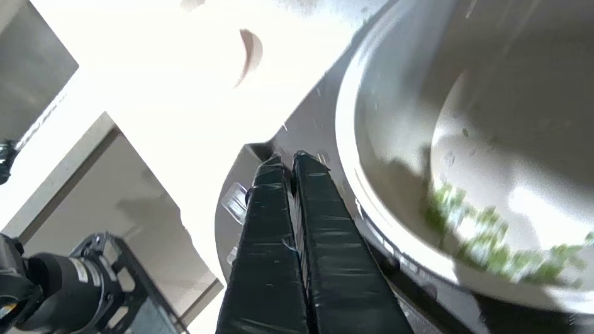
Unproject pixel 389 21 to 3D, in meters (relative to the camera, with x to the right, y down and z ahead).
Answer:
(0.064, -0.100, 0.291)

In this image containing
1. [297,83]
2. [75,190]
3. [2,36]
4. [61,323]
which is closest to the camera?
[61,323]

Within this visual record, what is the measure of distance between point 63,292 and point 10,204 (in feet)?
1.171

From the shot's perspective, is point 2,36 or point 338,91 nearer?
point 338,91

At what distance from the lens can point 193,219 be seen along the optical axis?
1.596 feet

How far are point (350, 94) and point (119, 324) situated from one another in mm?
377

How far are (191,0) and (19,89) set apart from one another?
0.670 metres

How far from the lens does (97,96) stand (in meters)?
0.657

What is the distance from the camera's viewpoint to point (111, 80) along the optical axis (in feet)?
2.157

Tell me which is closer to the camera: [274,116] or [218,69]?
[274,116]

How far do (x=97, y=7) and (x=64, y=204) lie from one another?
0.381 m

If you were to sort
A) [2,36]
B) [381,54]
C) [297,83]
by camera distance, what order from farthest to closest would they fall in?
[2,36], [297,83], [381,54]

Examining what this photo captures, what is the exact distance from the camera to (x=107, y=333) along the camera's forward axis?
447mm

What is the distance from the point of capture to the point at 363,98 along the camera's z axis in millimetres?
297

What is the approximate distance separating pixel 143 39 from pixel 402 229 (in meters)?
0.585

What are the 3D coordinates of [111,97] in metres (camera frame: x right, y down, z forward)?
(-0.306, -0.113, 0.642)

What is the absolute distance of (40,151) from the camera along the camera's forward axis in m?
0.666

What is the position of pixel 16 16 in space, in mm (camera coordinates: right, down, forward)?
(-662, -357, 904)

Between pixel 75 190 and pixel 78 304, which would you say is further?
pixel 75 190

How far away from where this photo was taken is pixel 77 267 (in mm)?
431

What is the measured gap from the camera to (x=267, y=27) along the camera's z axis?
22.24 inches

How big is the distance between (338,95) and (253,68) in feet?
0.884

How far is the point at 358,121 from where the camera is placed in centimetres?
29.1
